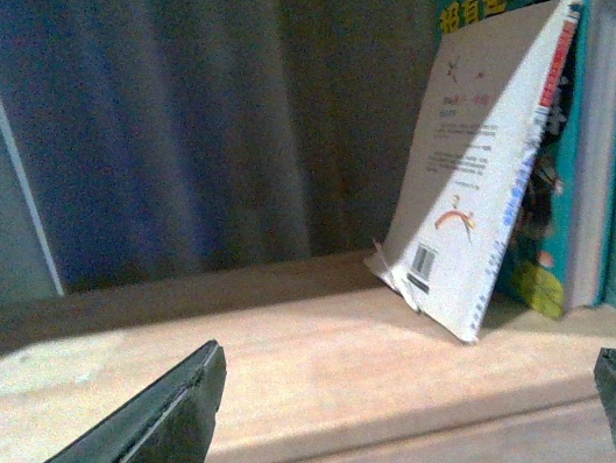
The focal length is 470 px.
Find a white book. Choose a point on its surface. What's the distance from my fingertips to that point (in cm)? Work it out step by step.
Where the fingertips would meet: pixel (408, 362), depth ≈ 10.2 cm
White book: pixel (479, 176), depth ≈ 29.7 cm
Forward = object depth − fingertip depth = 29.7 − 10.2 = 19.5 cm
Right of the fingertips ≈ 6.2 cm
Down from the fingertips ≈ -7.7 cm
Distance = √(forward² + right² + down²) = √(19.5² + 6.2² + (-7.7)²) = 21.9 cm
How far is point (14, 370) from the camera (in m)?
0.333
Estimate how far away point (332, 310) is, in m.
0.371
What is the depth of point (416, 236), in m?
0.358
